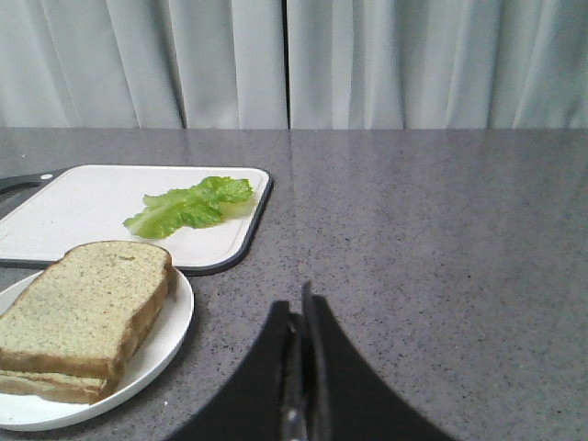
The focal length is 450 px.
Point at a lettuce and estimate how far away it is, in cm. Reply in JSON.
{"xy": [193, 207], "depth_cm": 52.7}
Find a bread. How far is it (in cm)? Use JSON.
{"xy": [80, 321], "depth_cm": 33.9}
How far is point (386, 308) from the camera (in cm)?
39.4
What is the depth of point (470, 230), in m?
0.499
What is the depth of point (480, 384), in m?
0.322
